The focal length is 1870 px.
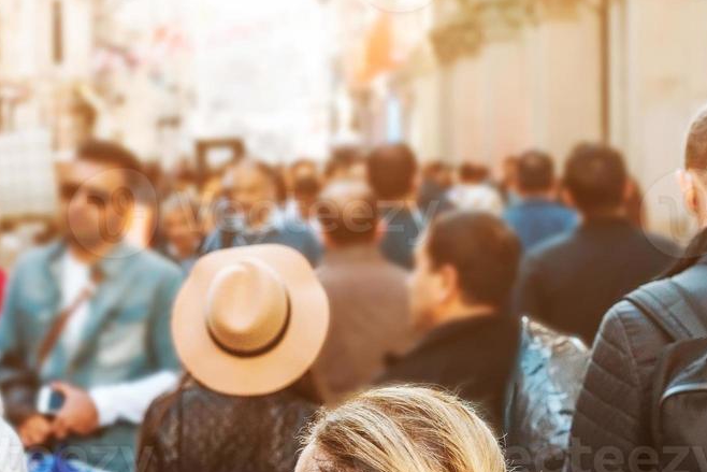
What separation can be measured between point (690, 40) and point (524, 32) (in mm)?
7955

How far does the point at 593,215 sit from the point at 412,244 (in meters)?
3.40

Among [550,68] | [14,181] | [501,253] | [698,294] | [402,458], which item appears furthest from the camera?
[550,68]

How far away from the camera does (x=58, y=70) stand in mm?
75064

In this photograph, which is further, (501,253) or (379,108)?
(379,108)

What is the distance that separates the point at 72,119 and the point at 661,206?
56235 mm

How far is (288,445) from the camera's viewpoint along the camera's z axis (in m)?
4.47

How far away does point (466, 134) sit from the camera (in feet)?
110

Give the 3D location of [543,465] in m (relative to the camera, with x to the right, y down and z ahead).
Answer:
(0.45, 0.54, 4.38)

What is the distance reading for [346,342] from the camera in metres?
7.22

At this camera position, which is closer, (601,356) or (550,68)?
(601,356)

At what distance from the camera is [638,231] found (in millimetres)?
7291

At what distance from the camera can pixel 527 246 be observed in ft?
33.4

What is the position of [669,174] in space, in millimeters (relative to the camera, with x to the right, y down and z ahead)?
(2853, -553, 16715)

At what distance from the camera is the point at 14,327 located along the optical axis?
7050 millimetres

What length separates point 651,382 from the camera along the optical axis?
11.6 feet

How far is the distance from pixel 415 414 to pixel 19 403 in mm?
4384

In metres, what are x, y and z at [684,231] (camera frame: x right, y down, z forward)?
(2.85, -0.04, 15.94)

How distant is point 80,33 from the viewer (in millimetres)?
79510

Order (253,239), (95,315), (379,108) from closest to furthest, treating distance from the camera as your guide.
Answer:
(95,315), (253,239), (379,108)

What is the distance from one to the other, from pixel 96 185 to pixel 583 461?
4010 millimetres

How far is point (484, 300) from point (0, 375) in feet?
7.29
